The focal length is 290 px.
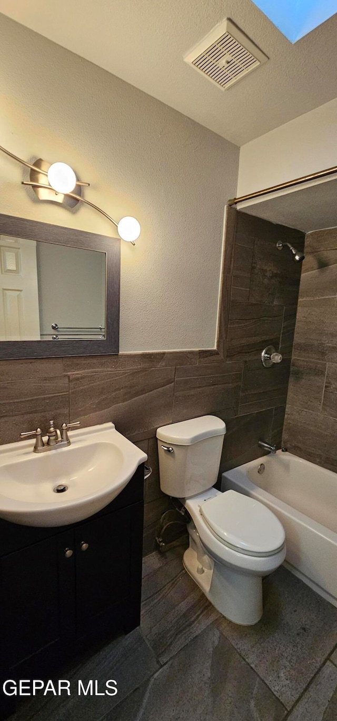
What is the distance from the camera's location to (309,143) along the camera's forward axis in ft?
4.48

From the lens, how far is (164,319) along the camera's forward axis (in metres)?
1.54

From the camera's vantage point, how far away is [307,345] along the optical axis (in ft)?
7.39

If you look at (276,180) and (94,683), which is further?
(276,180)

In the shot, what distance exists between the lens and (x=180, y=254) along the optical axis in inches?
60.6

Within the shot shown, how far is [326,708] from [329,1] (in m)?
2.50

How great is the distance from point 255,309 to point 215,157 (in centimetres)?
92

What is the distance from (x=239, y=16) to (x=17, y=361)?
1418mm

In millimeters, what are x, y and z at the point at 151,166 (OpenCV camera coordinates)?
(-79, -931, 1371)

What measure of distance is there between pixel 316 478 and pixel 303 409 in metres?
0.51

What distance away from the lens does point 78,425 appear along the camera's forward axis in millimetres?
1312

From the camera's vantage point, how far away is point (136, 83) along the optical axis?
1.25 m

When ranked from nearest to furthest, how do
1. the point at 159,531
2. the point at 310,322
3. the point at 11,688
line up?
the point at 11,688
the point at 159,531
the point at 310,322

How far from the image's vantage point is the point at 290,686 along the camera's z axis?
46.3 inches

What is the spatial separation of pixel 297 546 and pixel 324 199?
1.93 metres

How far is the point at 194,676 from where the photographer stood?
47.1 inches

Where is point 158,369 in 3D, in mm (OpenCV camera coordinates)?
(-56, 50, 1551)

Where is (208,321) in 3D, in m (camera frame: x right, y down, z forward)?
(0.24, -0.23, 1.74)

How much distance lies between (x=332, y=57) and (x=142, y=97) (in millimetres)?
762

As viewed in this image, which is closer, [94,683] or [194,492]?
[94,683]

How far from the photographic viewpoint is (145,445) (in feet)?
5.21

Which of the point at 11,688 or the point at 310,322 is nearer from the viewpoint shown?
the point at 11,688

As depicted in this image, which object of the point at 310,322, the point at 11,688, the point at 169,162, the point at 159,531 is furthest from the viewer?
the point at 310,322
